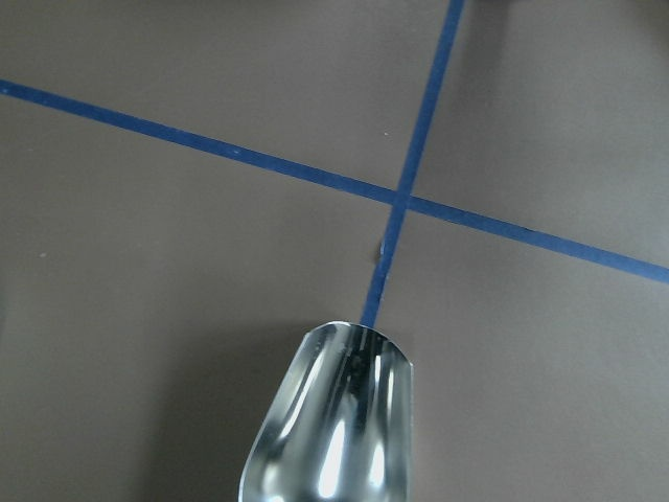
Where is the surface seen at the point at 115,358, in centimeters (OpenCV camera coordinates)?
(-14.9, 7.4, 32.7)

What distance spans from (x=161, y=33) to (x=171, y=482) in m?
0.310

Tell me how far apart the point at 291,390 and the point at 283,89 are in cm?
20.4

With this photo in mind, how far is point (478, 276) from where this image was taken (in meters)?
0.330

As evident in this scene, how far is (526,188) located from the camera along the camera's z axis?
334 millimetres

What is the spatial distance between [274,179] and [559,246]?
0.202 metres

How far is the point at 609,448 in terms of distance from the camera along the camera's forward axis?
0.321 metres

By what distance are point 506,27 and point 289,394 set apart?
293 millimetres

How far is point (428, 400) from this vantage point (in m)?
0.324

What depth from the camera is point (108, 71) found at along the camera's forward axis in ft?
1.122

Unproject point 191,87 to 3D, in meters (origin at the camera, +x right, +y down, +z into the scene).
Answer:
(-0.102, -0.114, 0.341)

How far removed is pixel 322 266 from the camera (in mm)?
331

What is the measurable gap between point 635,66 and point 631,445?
261 mm

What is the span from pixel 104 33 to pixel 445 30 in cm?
24.3

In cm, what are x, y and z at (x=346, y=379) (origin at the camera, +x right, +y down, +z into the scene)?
(0.7, 8.2, 30.6)

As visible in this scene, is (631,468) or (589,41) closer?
(631,468)

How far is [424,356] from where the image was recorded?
326 mm

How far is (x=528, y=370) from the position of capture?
325mm

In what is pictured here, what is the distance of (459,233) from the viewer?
33.2 centimetres
